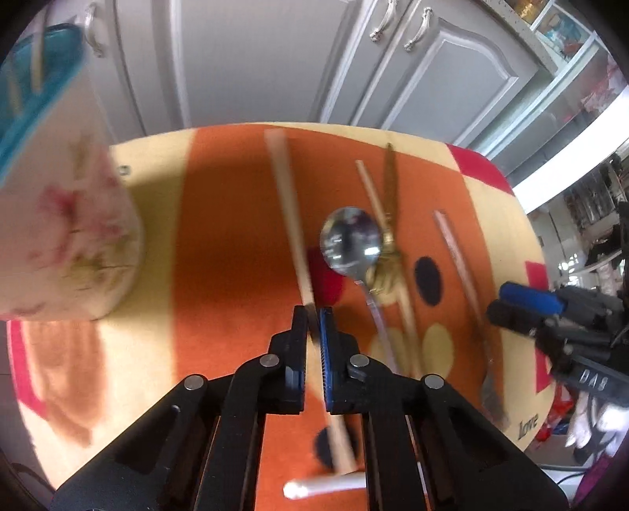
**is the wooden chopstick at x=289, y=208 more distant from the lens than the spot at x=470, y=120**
No.

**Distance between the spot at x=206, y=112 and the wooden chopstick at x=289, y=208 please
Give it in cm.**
Approx. 37.0 cm.

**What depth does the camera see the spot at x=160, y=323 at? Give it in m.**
Approx. 0.114 m.

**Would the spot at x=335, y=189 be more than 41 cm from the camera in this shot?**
No.

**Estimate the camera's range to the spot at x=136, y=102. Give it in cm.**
Approx. 27.8 cm.

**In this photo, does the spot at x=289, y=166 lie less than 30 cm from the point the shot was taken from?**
Yes.

